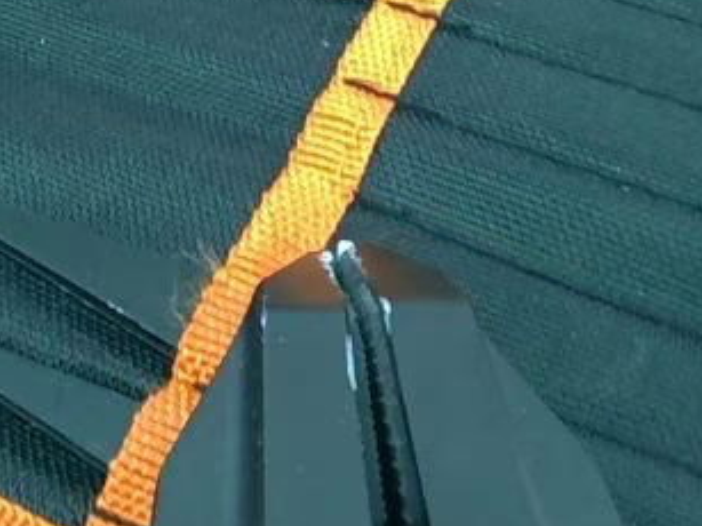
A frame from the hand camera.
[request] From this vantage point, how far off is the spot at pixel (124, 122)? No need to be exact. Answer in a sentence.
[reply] The camera sees the spot at pixel (124, 122) at a depth of 12 cm.
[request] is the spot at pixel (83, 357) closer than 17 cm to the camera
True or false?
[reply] true
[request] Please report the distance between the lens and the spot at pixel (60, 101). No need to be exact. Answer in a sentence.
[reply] From the viewpoint of this photo, the spot at pixel (60, 101) is 12 cm away.
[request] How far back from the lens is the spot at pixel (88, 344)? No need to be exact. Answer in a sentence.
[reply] The distance between the camera and the spot at pixel (88, 344) comes out to 11 cm.
